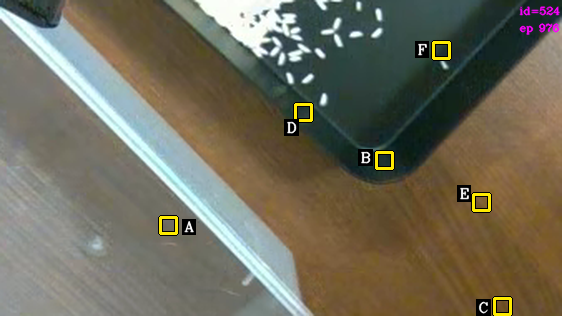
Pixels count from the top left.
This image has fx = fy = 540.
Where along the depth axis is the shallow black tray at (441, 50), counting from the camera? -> It's about 29.1 cm away.
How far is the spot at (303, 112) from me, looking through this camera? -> Around 29.2 cm.
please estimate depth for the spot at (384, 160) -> Somewhere near 29.2 cm.
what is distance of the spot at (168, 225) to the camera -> The depth is 31.5 cm.
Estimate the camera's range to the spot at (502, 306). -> I'd estimate 32.1 cm.
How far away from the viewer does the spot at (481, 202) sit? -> The spot at (481, 202) sits about 30.9 cm away.
